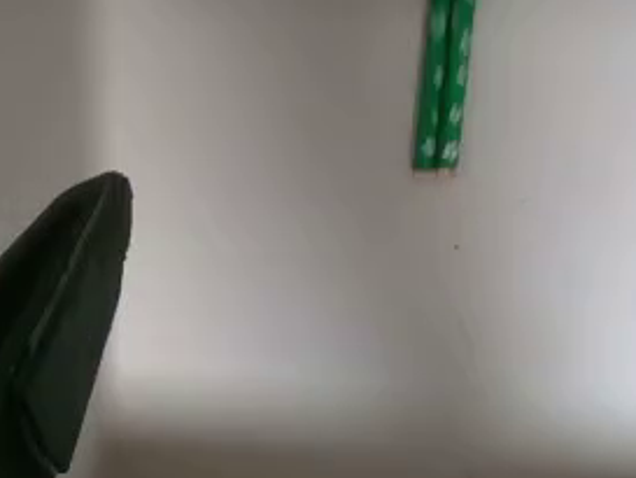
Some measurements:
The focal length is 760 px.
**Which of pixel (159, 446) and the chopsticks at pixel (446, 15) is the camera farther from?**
pixel (159, 446)

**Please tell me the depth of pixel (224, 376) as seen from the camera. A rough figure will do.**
approximately 289 mm

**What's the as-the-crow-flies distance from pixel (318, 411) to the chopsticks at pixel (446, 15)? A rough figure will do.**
approximately 152 mm

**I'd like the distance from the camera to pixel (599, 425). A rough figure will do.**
approximately 274 mm

